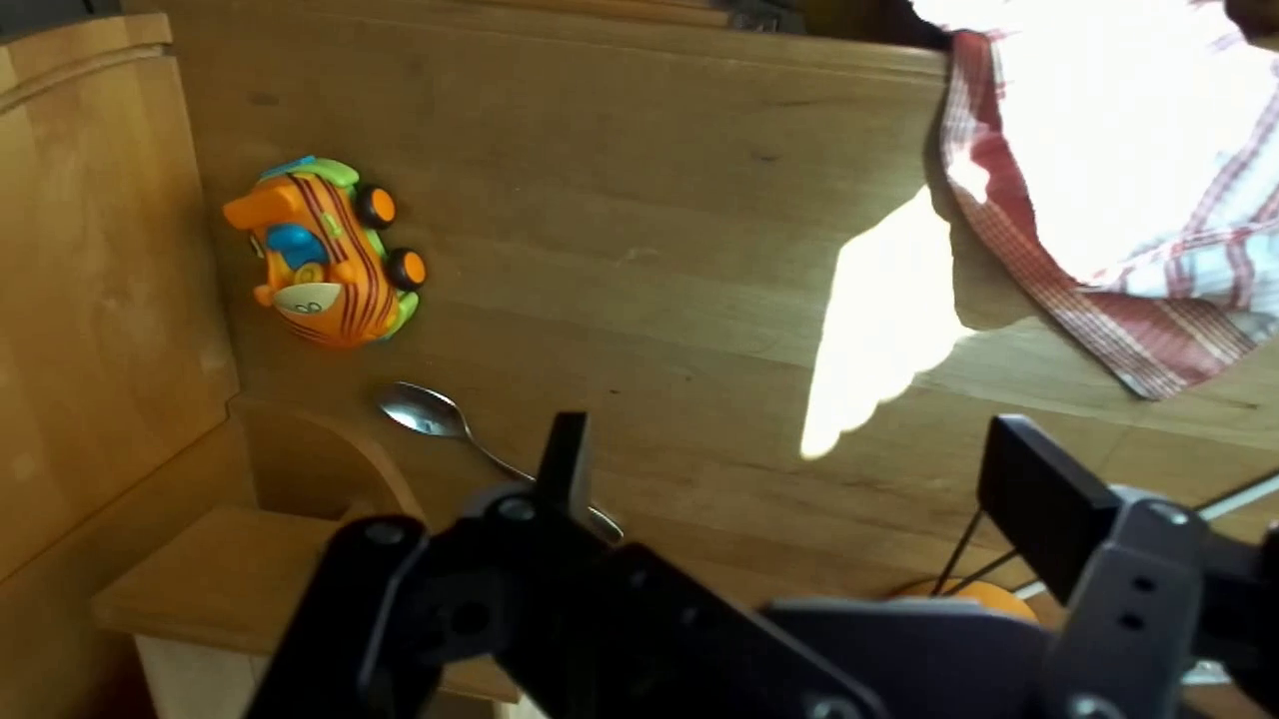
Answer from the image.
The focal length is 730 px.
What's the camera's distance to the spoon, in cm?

53 cm.

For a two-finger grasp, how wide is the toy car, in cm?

10 cm.

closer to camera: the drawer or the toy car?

The drawer.

